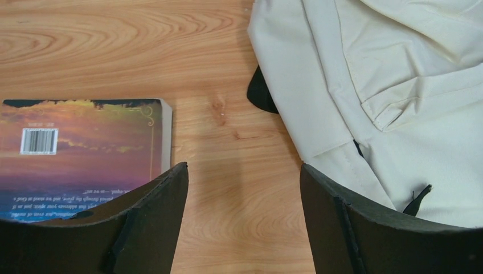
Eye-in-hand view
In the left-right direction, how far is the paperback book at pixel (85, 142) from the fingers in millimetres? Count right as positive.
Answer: -138
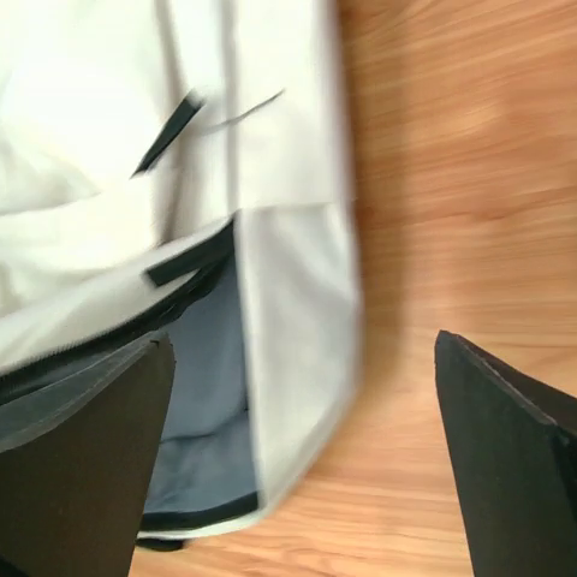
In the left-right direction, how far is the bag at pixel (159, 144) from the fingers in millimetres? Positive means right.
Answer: -70
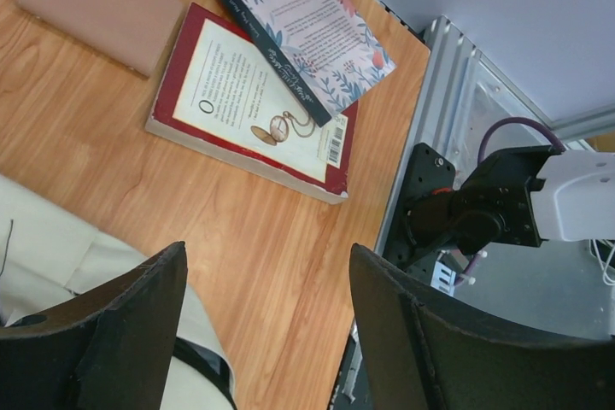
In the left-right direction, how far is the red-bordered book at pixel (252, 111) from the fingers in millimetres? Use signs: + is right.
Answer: -16
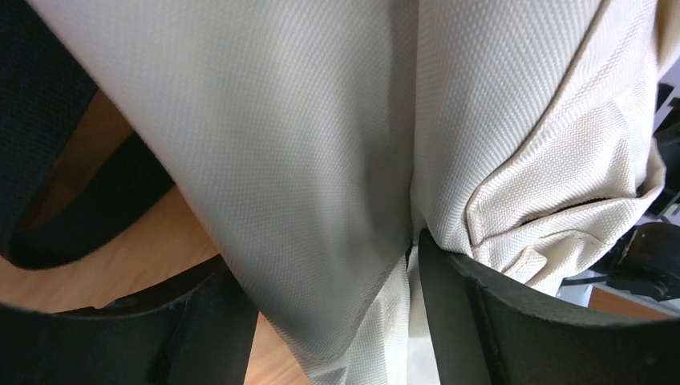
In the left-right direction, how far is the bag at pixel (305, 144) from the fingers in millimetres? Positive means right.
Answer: -10
